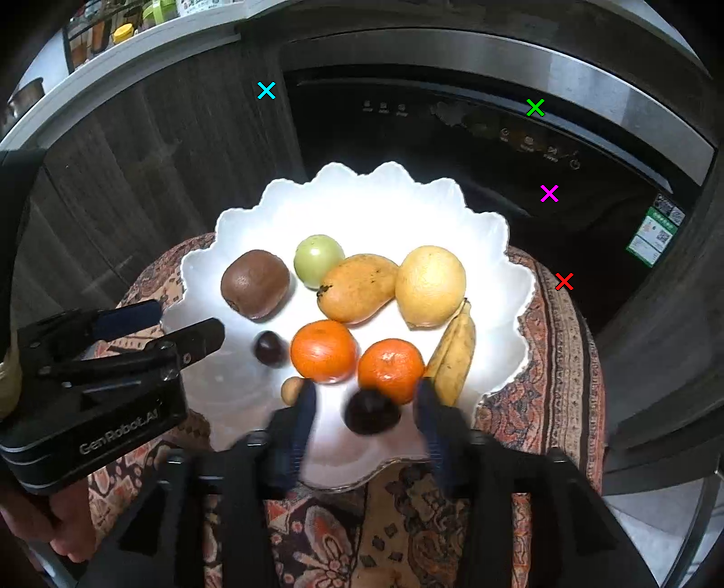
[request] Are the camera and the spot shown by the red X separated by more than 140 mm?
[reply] Yes
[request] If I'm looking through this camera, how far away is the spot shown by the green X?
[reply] 186 mm
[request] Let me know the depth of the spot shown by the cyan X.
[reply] 360 mm
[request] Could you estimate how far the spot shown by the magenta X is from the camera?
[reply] 247 mm
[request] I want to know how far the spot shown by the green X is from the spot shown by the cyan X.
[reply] 434 mm
